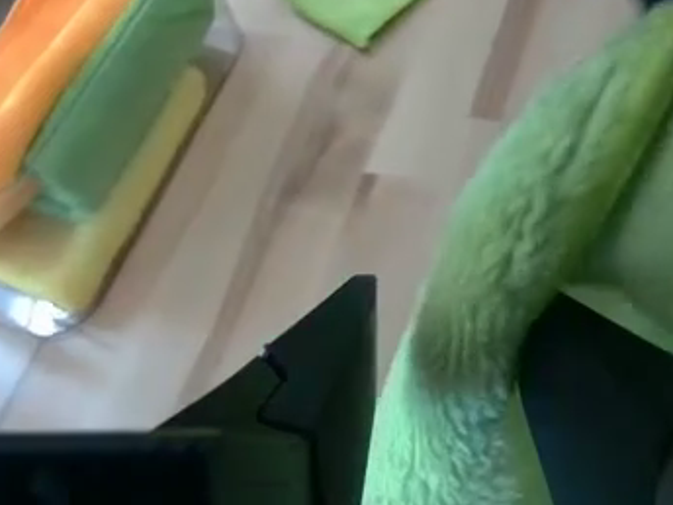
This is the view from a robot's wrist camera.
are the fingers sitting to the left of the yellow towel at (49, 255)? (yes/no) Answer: No.
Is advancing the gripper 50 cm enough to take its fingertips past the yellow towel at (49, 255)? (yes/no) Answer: Yes.
